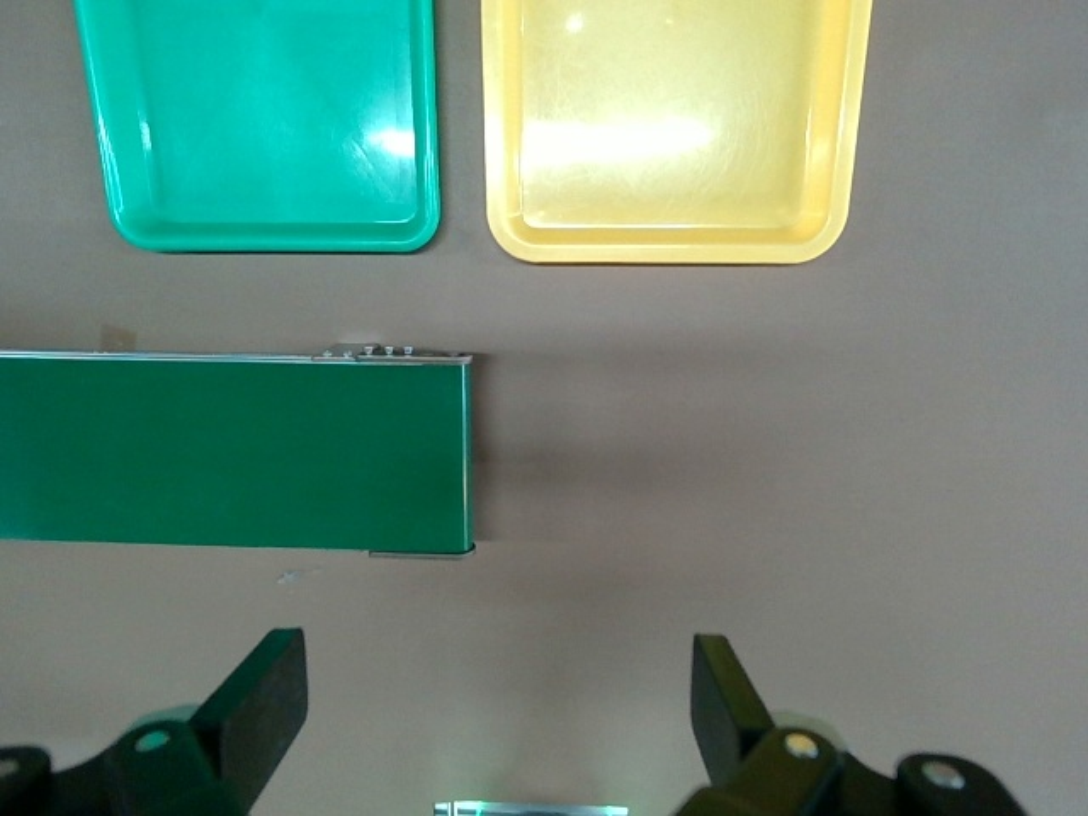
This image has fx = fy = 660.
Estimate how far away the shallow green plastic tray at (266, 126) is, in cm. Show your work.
Actual size ≈ 25.2 cm
Opposite edges: (96, 125), (436, 125)
Size in the image = 436 − 96 = 340 px
Distance = focal length × actual size ÷ size in the image = 660 × 25.2 ÷ 340 = 48.9 cm
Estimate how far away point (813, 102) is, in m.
0.48
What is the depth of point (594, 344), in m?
0.54
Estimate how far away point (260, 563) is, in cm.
60.0
